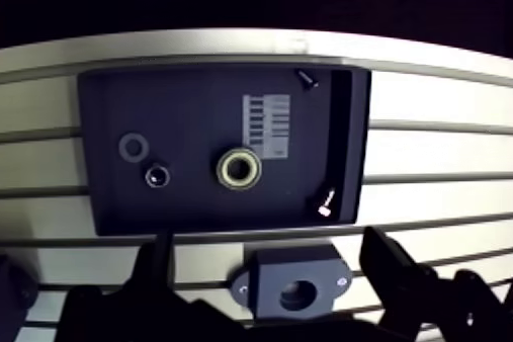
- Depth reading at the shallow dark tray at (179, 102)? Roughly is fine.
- ~28 centimeters
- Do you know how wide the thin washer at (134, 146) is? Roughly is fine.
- ~2 centimeters
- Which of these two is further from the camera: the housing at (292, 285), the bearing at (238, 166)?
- The housing
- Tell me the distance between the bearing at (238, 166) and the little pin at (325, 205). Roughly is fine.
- ~8 centimeters
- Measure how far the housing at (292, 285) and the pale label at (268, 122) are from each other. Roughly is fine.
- ~16 centimeters
